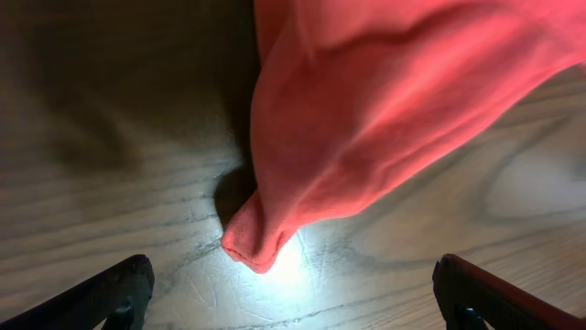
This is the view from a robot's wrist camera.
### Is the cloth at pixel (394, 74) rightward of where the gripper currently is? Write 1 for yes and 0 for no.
1

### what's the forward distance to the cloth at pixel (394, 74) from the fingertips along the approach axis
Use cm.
6.8

